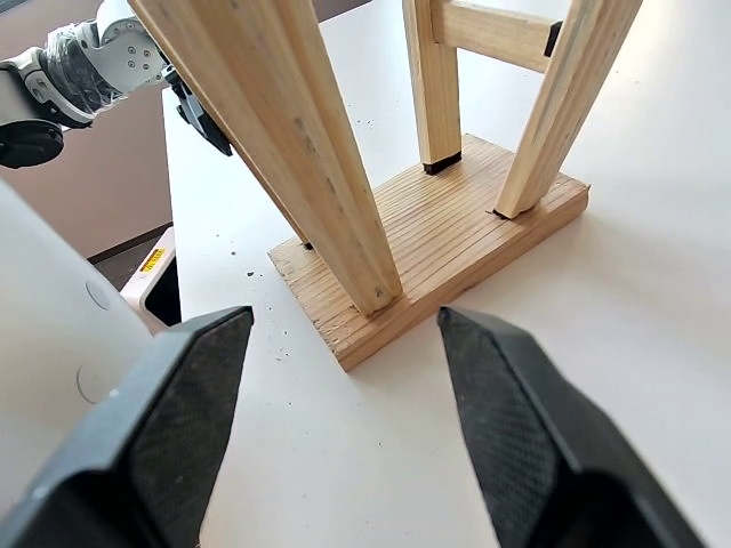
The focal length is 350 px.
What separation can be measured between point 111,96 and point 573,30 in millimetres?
388

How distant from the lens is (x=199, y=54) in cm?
10.1

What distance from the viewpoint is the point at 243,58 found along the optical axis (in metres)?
0.10

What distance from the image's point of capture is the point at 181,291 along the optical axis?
1.124 feet

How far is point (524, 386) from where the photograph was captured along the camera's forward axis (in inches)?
2.37

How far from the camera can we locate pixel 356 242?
7.07 inches

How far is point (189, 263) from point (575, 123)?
0.35 metres

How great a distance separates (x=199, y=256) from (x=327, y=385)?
221 mm

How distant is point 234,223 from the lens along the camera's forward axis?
0.39 m

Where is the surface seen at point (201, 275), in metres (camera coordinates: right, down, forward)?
(-0.158, -0.019, 0.350)

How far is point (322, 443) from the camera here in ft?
0.72

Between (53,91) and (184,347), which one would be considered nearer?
(184,347)

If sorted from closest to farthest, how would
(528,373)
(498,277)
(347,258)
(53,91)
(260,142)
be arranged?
(528,373)
(260,142)
(347,258)
(498,277)
(53,91)

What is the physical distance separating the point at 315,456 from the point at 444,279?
0.460ft

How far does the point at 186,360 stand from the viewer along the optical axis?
0.07 meters

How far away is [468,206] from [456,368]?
206 mm

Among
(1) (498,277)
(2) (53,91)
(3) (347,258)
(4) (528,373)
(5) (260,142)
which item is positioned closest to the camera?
(4) (528,373)

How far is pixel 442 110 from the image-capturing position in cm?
27.0

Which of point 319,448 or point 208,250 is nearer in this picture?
point 319,448

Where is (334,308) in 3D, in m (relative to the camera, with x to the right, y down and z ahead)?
(-0.018, 0.010, 0.246)

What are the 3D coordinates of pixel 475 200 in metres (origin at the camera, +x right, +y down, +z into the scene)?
(0.091, -0.073, 0.270)

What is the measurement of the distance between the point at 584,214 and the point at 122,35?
0.41 meters
